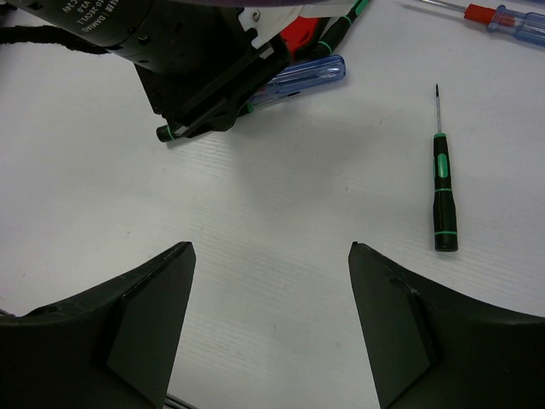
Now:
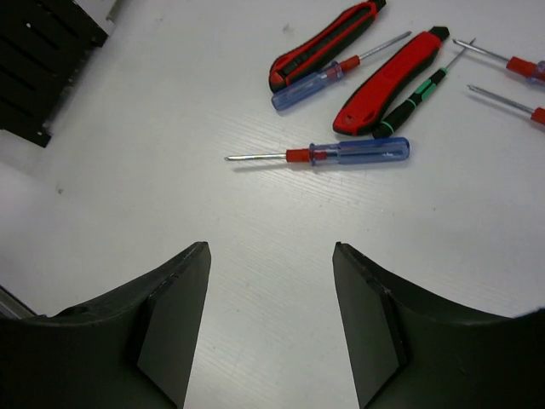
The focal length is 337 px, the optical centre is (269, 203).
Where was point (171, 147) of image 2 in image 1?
[107, 104]
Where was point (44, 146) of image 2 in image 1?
out of view
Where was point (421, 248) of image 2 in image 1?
[372, 162]
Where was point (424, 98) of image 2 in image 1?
[359, 13]
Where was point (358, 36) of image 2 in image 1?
out of view
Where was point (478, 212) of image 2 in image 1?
[423, 118]
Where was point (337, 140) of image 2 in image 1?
hidden
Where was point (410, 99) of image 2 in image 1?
[346, 16]
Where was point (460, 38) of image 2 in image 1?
out of view
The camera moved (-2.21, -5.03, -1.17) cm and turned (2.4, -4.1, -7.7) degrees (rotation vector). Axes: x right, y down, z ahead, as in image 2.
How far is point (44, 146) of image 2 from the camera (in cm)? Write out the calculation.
Match in image 1: out of view, so can't triangulate
Depth ≈ 46.0 cm
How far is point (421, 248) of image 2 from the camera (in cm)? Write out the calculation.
Match in image 1: (372, 162)
Lens distortion: small
With the camera's turn undone = (372, 162) rotated by (-2.4, 4.1, 7.7) degrees = (402, 191)
Disparity in y = 191 − 248 = -57 px
Pixels from centre = 191 − 203 = -12 px
Depth = (focal length × move down − pixels from centre × move ahead) ÷ disparity = (337 × (-5.03) − (-12) × (-1.17)) ÷ (-57) = (-1695.11 − 14.04) ÷ (-57) = -1709.15 ÷ (-57) = 30.0 cm
